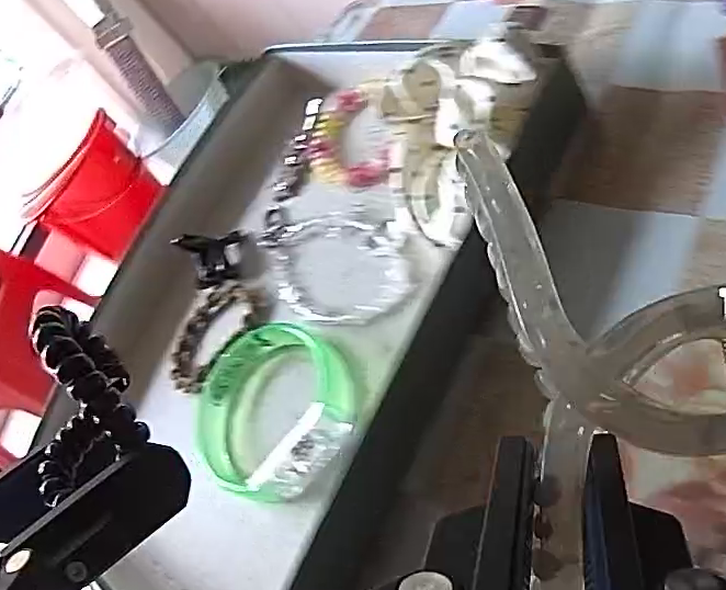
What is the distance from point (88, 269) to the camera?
5.927 feet

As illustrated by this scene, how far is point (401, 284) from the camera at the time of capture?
288 millimetres

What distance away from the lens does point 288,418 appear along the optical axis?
289 millimetres

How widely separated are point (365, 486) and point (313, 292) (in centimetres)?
11.2

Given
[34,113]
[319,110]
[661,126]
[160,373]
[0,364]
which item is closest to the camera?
[661,126]

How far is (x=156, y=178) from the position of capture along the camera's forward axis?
168.2 centimetres

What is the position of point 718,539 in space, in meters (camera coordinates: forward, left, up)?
(0.172, -0.102, -0.075)

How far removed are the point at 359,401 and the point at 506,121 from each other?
0.413 feet

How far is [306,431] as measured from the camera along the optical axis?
10.85 inches

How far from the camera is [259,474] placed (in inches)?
10.94

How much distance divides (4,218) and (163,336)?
68.07 inches

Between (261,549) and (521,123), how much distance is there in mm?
202

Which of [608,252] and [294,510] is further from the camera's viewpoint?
[294,510]

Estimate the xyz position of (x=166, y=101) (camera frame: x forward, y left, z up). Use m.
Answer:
(1.703, 0.546, 0.498)

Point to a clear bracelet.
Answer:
(339, 271)

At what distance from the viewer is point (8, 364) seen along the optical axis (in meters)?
1.334

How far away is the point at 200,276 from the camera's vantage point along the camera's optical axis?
35.2 cm

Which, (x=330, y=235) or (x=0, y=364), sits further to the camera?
(x=0, y=364)
